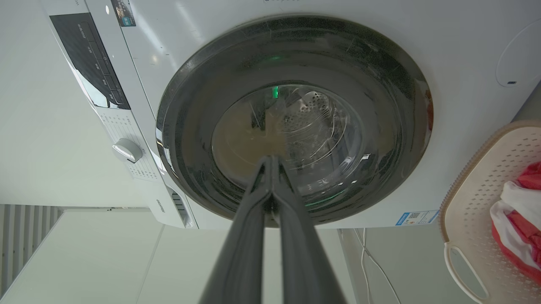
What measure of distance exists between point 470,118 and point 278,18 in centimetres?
41.7

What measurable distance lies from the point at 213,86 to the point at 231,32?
76 mm

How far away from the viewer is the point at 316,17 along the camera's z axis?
10.82 inches

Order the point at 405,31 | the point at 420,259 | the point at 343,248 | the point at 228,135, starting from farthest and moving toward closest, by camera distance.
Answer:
the point at 343,248 > the point at 420,259 > the point at 228,135 > the point at 405,31

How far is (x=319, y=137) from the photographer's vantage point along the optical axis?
0.45m

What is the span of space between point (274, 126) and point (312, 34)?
0.667ft

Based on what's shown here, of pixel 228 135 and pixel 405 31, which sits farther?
pixel 228 135

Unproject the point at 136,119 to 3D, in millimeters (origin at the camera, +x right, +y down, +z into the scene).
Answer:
(-250, -57, 394)

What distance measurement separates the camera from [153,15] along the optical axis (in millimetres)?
283

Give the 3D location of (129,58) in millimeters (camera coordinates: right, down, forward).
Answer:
(-219, -144, 325)

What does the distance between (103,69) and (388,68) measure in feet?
1.45

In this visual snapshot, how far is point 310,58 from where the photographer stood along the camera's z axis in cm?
27.6

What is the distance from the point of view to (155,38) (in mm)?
301

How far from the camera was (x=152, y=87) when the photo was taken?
1.140 feet

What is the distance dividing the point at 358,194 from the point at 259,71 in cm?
34.9

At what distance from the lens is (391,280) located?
35.26 inches

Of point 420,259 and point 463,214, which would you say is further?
point 420,259

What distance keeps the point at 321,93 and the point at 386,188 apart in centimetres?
26.3

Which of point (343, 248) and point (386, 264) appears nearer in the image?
point (386, 264)

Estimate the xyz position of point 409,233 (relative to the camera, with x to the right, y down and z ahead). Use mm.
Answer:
(527, 314, 757)

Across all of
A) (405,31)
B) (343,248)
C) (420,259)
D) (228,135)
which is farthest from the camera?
(343,248)

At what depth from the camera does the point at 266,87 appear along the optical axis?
31.5 centimetres

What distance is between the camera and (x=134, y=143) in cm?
43.5
